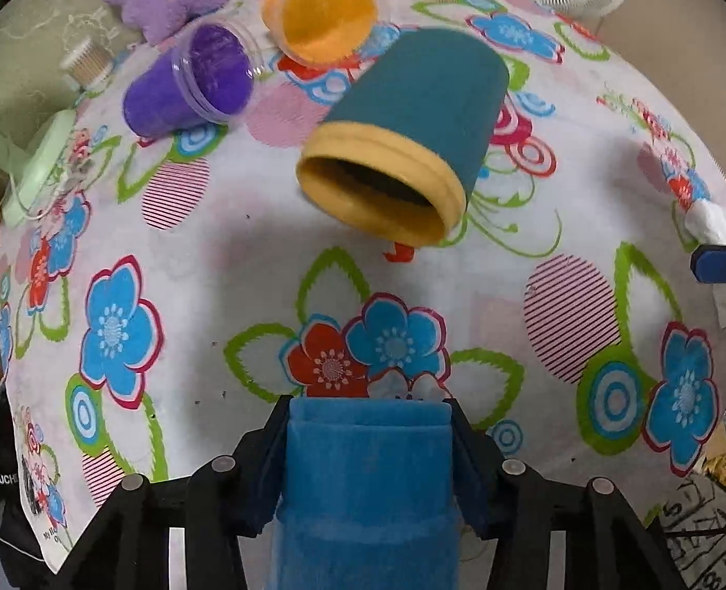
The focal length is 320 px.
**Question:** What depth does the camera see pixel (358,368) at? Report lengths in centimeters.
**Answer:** 13.3 cm

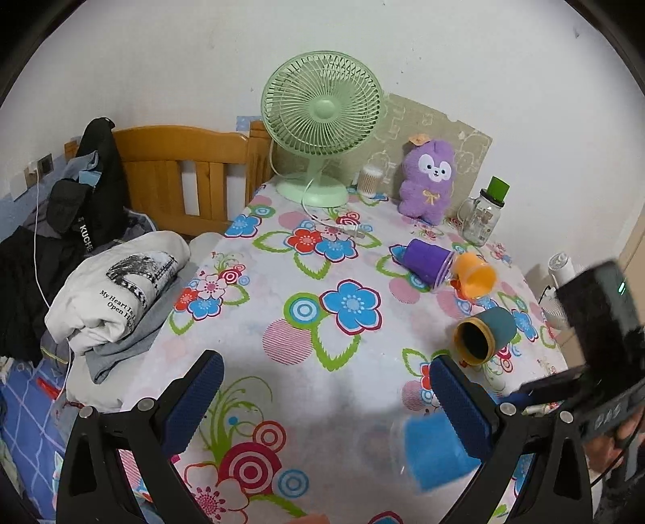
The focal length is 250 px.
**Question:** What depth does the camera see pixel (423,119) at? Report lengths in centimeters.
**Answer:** 49.8 cm

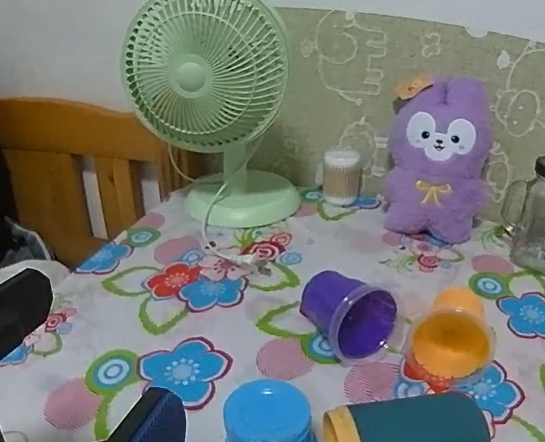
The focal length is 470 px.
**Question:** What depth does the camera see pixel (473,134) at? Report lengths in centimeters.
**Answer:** 56.7 cm

